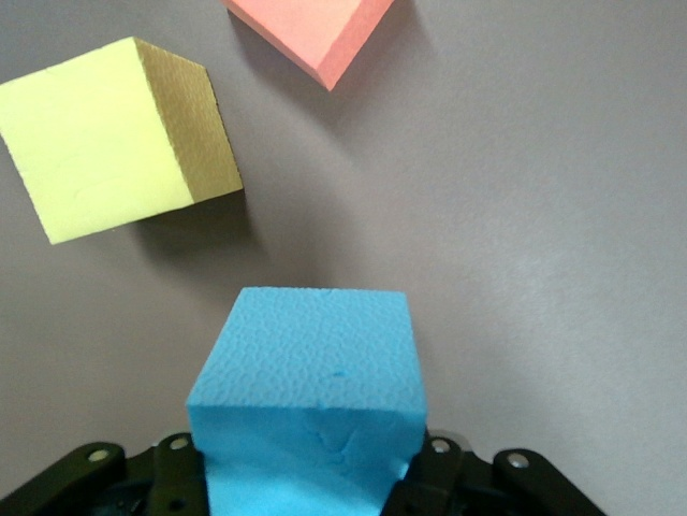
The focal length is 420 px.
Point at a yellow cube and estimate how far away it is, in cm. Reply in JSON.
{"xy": [113, 135], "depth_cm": 15.0}
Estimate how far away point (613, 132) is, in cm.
19.5
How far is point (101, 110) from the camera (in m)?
0.15
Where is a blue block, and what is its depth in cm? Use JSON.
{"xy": [309, 414], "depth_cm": 10.0}
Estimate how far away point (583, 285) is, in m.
0.21
